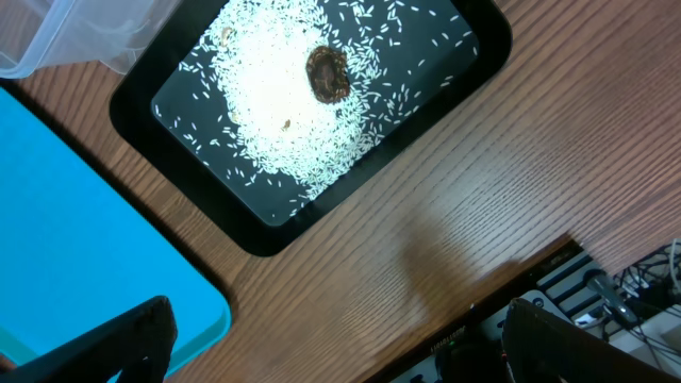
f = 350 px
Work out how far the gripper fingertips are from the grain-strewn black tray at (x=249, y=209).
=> 261 millimetres
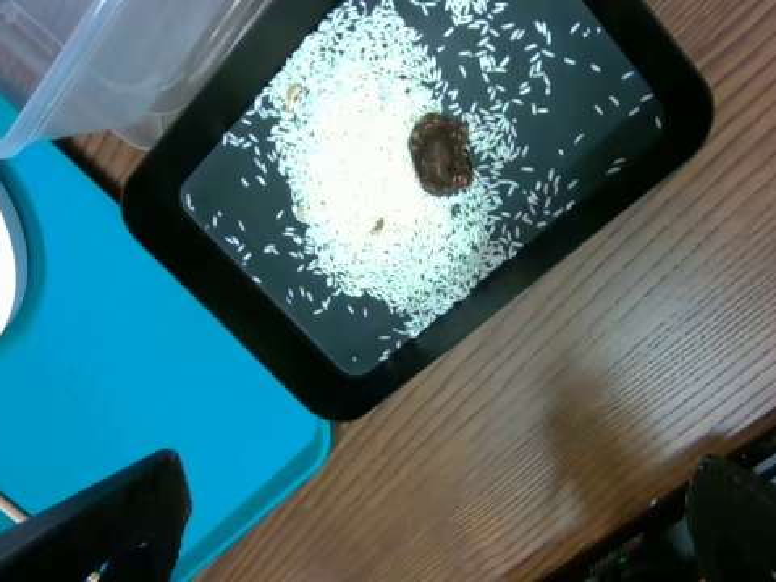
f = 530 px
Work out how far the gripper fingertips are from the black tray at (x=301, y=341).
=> 262 millimetres
